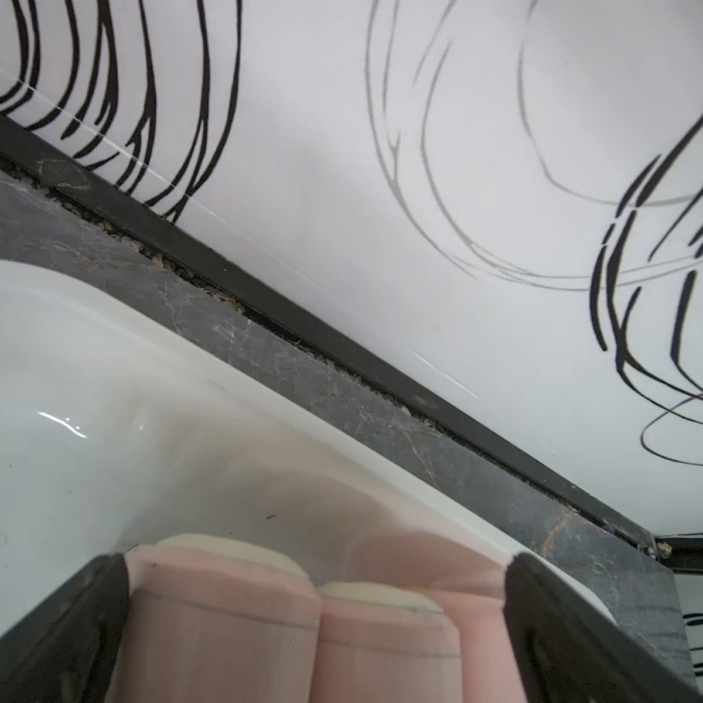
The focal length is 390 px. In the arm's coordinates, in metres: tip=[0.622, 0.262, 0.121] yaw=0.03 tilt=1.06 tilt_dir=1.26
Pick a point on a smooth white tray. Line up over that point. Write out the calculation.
Smooth white tray: at (7, 395)
Spot straight below the gripper: (294, 574)
Gap right in the picture: about -0.083 m
Gap up in the picture: about 0.052 m
Picture right, in the arm's axes = (cos(yaw), sin(yaw)) = (cos(0.03), sin(0.03)) = (1.000, 0.030)
Picture up, in the arm's axes = (-sin(yaw), cos(yaw)) = (-0.030, 1.000)
Move = gap right * picture right + gap up * picture up = -0.083 * (1.000, 0.030) + 0.052 * (-0.030, 1.000) = (-0.085, 0.050) m
Target = tip + move = (0.622, 0.262) + (-0.085, 0.050) = (0.537, 0.312) m
Length of the move = sqrt((-0.085)^2 + 0.050^2) = 0.099 m
Lined up before moving (within 0.02 m)? 0.099 >= 0.02, so no
